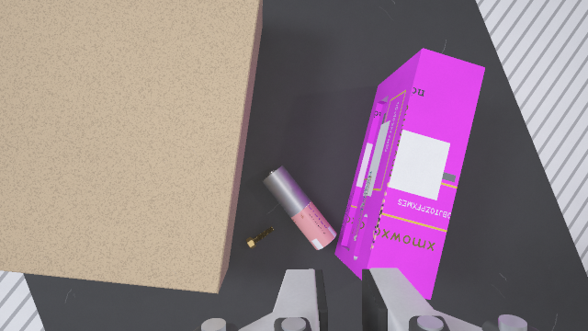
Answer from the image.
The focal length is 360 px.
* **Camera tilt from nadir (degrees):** 6 degrees
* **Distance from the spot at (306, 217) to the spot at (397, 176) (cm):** 8.5 cm
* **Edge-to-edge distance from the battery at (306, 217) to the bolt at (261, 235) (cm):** 1.7 cm
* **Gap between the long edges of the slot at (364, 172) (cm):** 2.6 cm
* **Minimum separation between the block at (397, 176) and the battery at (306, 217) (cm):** 0.5 cm
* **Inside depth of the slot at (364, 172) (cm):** 0.5 cm
